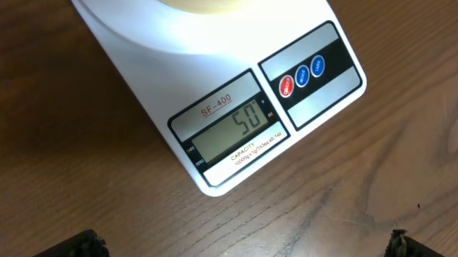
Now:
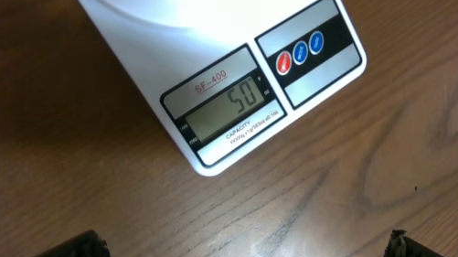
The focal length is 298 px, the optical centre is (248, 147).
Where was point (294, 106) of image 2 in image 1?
[297, 127]
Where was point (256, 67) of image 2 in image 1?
[260, 90]
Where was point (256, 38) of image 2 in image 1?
[259, 63]
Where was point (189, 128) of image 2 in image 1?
[196, 150]
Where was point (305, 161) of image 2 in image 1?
[309, 180]
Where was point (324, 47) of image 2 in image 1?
[325, 70]
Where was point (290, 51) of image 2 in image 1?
[292, 75]
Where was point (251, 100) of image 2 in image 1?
[255, 122]
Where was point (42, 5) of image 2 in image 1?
[57, 35]
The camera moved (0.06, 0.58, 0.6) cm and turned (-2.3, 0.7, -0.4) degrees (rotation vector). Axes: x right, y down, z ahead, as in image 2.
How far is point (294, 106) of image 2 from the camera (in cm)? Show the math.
In image 1: (297, 127)
Lens distortion: small
With the camera's turn undone = (297, 127) rotated by (2.3, -0.7, 0.4) degrees = (294, 115)
Disparity in y = 115 - 106 = 9 px, too small to triangulate
Depth by eye ~ 20.4 cm
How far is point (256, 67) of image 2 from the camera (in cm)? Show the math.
In image 1: (260, 90)
Lens distortion: small
With the camera's turn undone = (260, 90) rotated by (2.3, -0.7, 0.4) degrees = (257, 78)
Disparity in y = 78 - 67 = 11 px
Pixels from centre = 78 - 147 = -69 px
Depth = (focal length * move down - pixels from centre * move ahead) / disparity = (298 * 0.58 - (-69) * 0.6) / 11 = (172.84 - (-41.4)) / 11 = 214.24 / 11 = 19.5 cm
